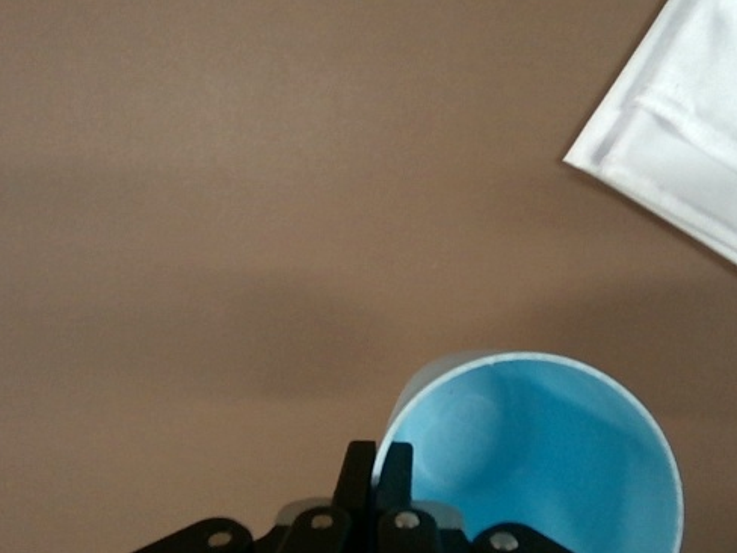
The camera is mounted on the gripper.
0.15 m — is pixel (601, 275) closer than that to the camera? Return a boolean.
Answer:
False
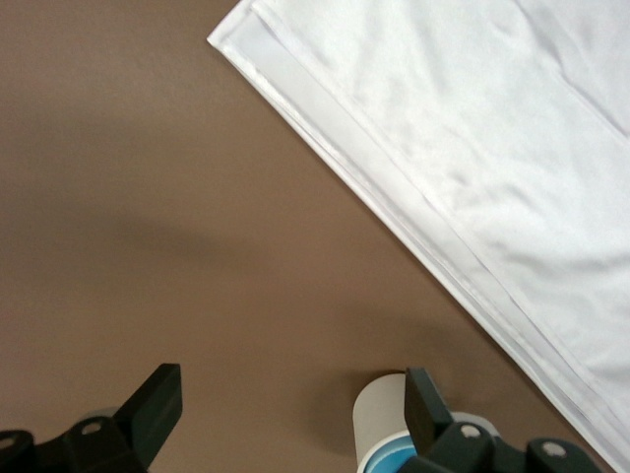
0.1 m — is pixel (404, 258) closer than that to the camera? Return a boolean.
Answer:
False
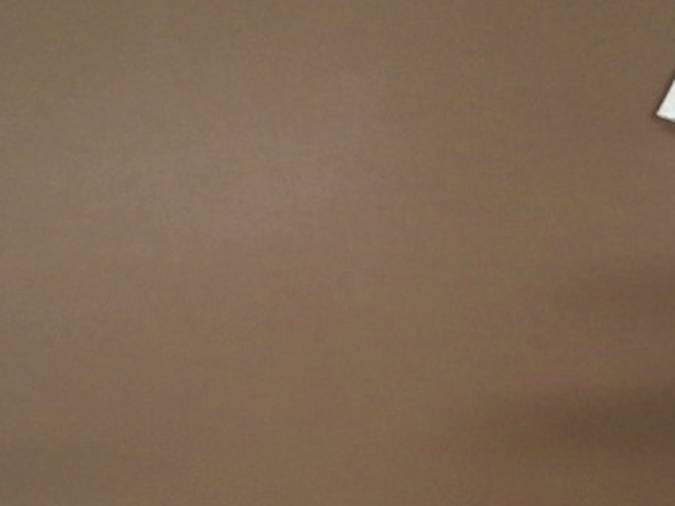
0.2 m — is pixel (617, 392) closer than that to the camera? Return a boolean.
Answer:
False
